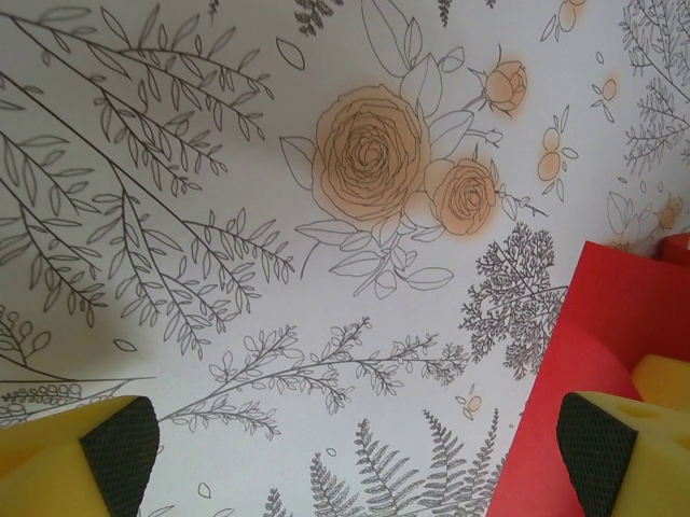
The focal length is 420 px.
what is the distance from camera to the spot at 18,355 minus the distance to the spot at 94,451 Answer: 2.1 centimeters
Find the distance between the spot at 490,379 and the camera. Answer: 18.0 centimeters
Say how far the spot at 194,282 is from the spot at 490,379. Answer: 13.1 centimeters
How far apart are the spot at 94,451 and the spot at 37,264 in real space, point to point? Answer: 4.5 centimeters
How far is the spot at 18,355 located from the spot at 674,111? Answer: 26.4 centimeters
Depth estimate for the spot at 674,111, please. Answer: 19.4 centimeters
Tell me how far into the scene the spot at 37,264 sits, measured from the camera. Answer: 9.2 centimeters
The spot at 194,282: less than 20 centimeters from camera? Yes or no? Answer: yes
